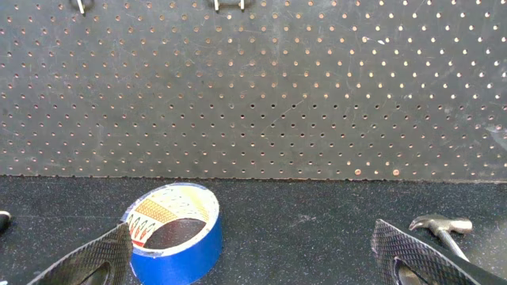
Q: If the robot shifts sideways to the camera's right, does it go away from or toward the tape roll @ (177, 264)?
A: away from
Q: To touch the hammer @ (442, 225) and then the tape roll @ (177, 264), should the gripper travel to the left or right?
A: left
